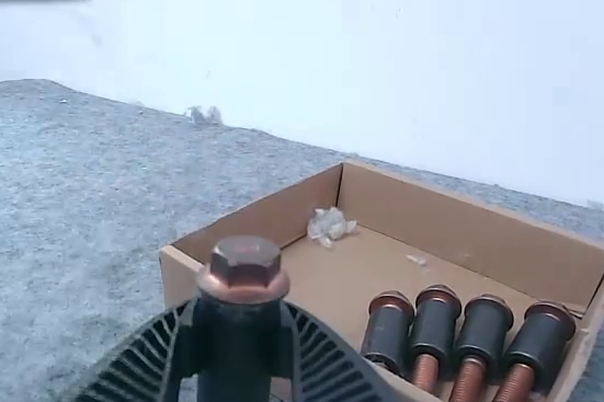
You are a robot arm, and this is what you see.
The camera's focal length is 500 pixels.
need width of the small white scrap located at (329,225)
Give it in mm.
about 23 millimeters
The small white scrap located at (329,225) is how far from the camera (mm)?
about 317 millimeters
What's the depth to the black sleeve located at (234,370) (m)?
about 0.116 meters
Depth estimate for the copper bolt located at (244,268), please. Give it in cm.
about 11.1 centimeters
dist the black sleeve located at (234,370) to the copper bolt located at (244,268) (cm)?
about 2.5 centimeters
